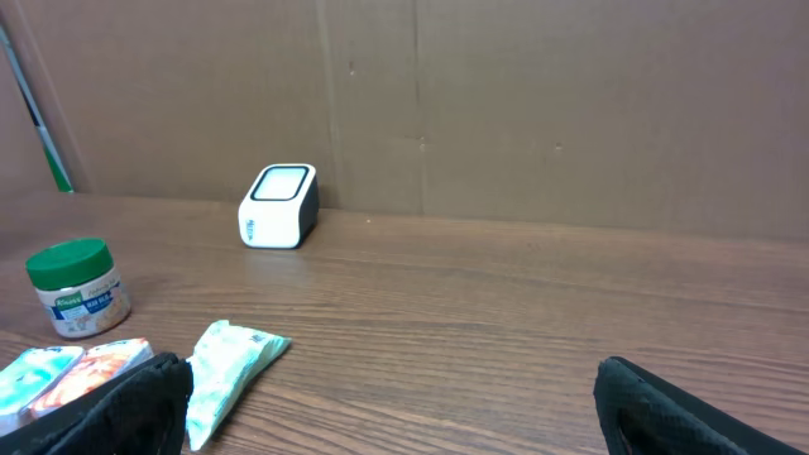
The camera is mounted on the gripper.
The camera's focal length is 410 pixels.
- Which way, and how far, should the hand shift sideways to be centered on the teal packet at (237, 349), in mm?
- Left 141 millimeters.
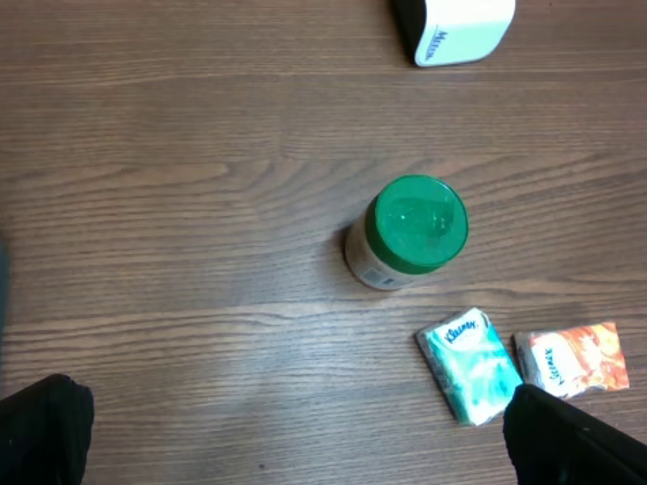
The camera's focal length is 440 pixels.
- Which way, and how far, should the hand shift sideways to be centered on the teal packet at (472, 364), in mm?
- Right 131 millimeters.
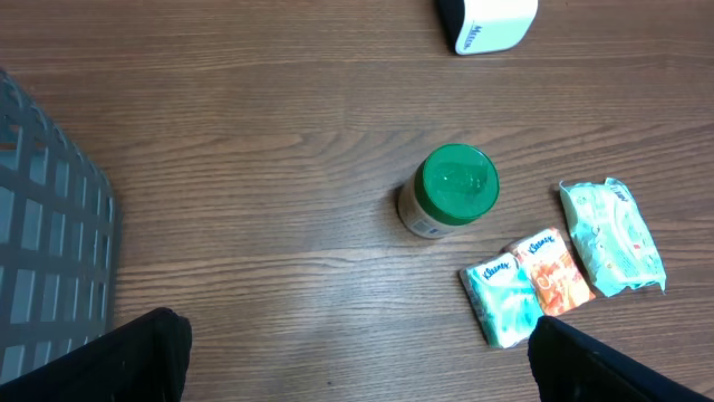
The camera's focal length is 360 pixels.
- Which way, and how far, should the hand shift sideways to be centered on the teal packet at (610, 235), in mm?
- Right 254 millimeters.
